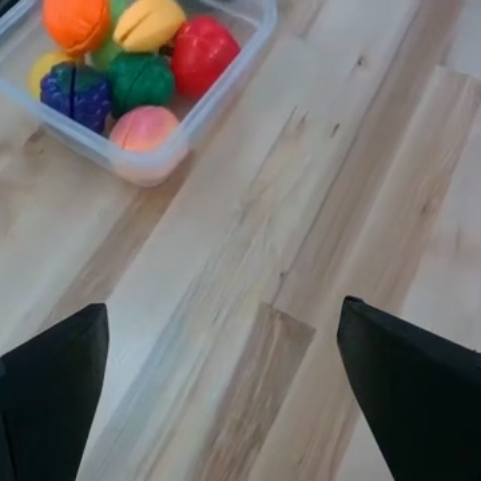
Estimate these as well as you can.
The orange toy pumpkin lies roughly 10.9 inches from the fingertips.
Reaching the tupperware means the fingers travel 5.3 inches to the left, 3.5 inches up and 9.9 inches forward.
